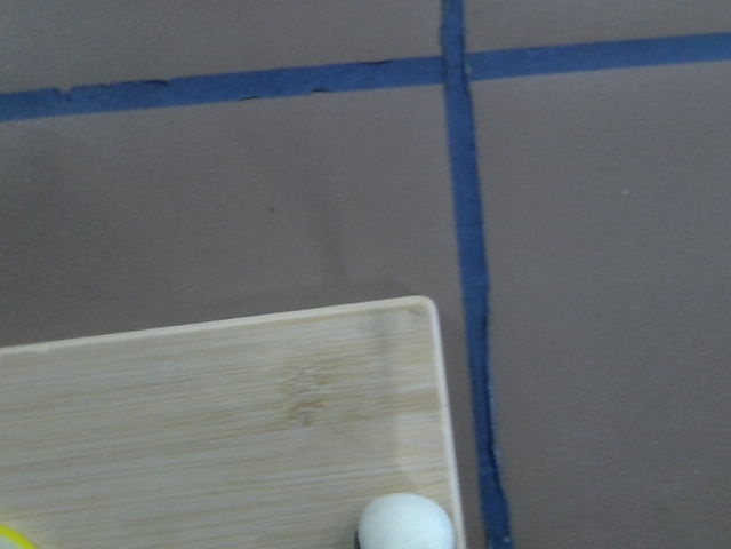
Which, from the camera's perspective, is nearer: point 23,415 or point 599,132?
point 23,415

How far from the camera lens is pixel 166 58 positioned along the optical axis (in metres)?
0.181

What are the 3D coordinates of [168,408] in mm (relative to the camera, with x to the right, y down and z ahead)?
(-61, 40, 163)

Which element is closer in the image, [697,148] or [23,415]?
[23,415]

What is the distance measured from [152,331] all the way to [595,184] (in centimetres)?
15.5

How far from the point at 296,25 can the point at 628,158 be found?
0.405ft

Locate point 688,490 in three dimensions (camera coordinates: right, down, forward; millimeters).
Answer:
(109, 72, 178)

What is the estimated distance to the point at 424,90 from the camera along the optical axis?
0.183 m

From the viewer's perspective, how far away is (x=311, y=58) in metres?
0.183

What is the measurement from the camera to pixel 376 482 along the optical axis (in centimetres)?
16.4

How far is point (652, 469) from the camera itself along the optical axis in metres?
0.179

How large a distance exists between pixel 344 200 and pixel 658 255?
4.31 inches

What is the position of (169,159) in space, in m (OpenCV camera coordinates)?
(-0.066, -0.040, 0.180)

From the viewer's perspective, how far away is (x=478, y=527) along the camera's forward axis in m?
0.174

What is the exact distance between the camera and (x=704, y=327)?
0.181 meters

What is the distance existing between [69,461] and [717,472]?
211mm

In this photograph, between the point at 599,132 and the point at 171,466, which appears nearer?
the point at 171,466

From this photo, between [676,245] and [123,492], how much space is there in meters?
0.197

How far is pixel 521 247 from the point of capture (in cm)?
18.1

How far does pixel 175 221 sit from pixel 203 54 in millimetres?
58

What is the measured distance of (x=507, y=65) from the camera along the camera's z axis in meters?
0.184
